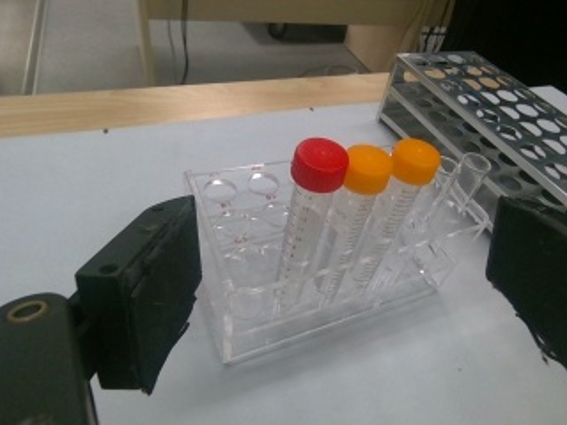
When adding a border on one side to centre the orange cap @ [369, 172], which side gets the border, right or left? Right.
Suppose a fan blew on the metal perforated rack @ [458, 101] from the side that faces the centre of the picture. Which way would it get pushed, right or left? Right.
